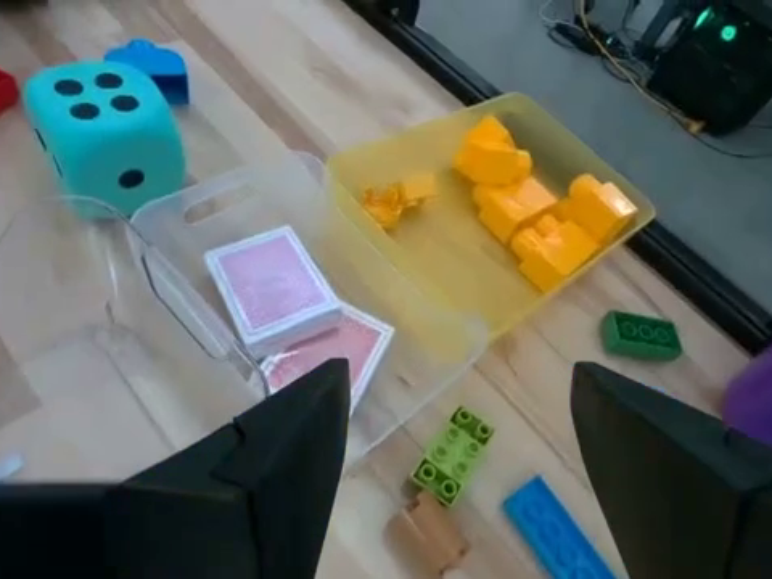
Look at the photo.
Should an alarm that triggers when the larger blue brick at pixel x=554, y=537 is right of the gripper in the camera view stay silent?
no
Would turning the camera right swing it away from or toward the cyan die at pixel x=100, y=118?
away from
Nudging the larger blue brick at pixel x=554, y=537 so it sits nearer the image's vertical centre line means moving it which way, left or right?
left
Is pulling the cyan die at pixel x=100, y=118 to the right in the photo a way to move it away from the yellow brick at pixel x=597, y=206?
no
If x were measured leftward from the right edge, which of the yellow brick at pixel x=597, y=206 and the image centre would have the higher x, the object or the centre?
the centre
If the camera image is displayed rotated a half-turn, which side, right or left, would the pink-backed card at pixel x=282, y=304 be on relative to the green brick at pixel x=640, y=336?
right
